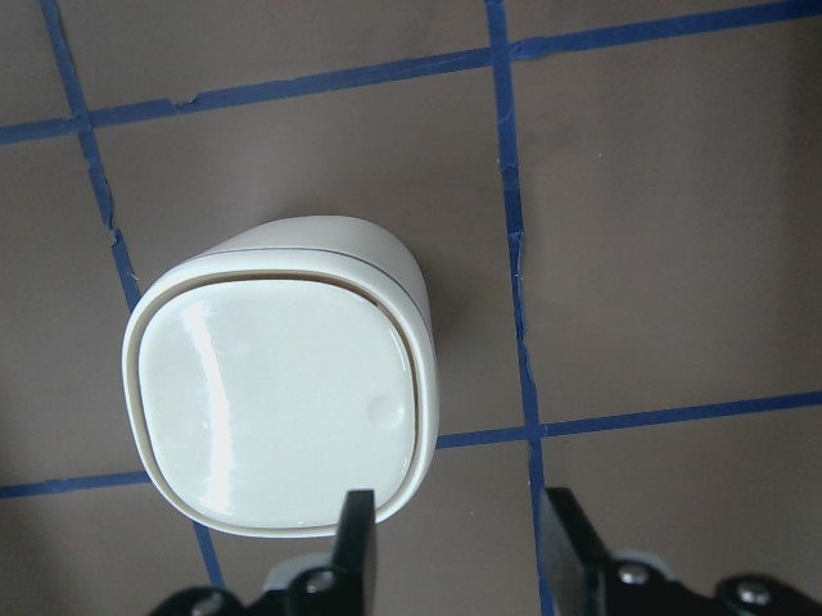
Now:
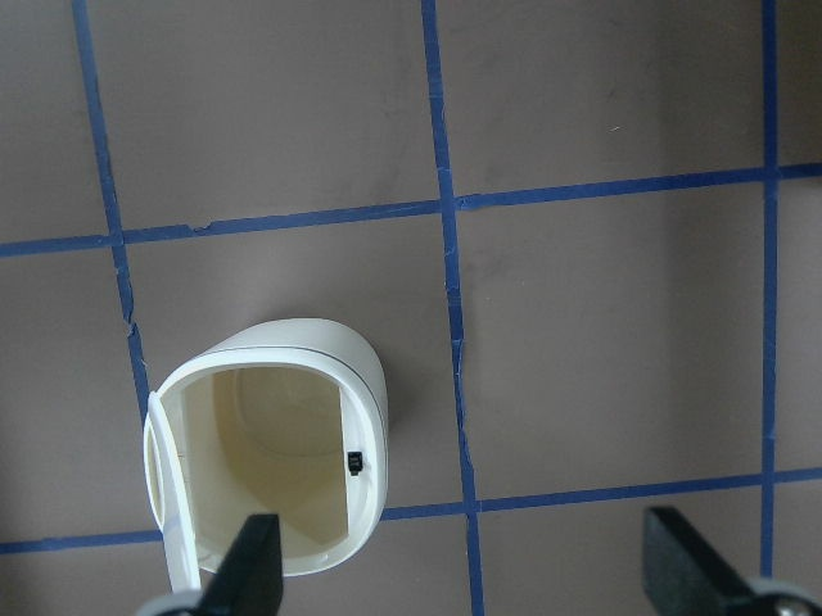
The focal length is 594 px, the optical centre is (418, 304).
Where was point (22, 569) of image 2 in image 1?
[29, 514]
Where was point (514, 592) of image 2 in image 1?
hidden
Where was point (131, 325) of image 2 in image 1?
[114, 231]
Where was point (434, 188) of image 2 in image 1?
[482, 31]
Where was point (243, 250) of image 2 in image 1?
[240, 130]
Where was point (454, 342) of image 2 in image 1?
[511, 235]
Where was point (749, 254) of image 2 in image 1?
out of view
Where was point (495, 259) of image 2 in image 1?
[562, 126]
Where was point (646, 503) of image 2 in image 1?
[743, 422]
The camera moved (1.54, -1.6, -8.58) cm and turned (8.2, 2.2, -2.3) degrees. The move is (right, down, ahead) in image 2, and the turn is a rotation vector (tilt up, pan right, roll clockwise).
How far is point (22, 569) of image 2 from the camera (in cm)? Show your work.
In image 1: (29, 514)
Lens distortion: small
Corrected for the turn = (29, 514) rotated by (-8.2, -2.2, 2.3) degrees = (-42, 605)
Disparity in x = -42 - 22 = -64 px
Pixels from centre = -42 - 418 = -460 px
Depth = (focal length * move right - pixels from centre * move ahead) / disparity = (594 * 1.54 - (-460) * (-8.58)) / (-64) = (914.76 - 3946.8) / (-64) = -3032.04 / (-64) = 47.4 cm
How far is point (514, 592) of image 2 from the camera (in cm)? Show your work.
In image 1: hidden, so can't triangulate
Estimated depth: about 48.6 cm
